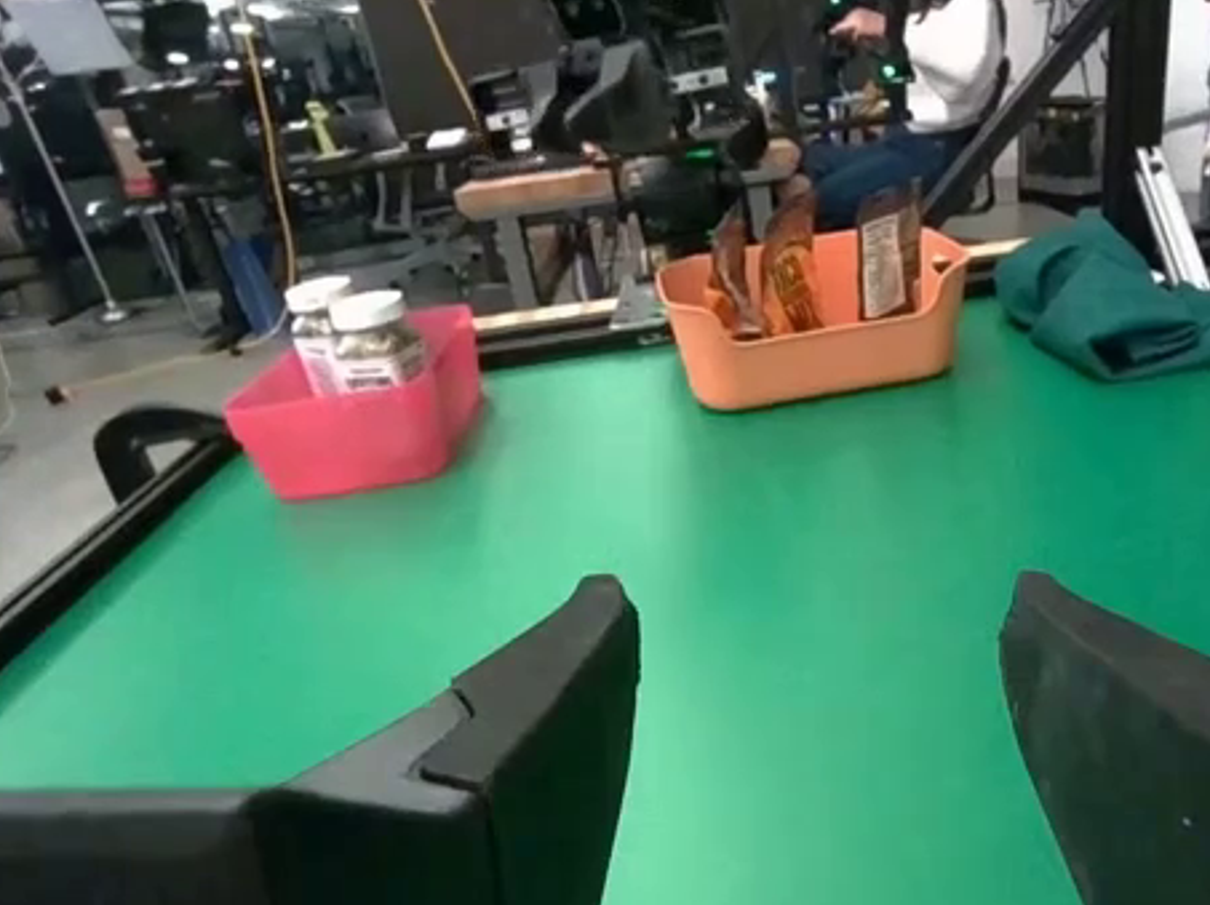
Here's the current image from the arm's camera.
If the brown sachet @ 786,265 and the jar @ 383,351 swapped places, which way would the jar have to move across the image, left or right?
right

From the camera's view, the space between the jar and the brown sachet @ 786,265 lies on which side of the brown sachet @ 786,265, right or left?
left

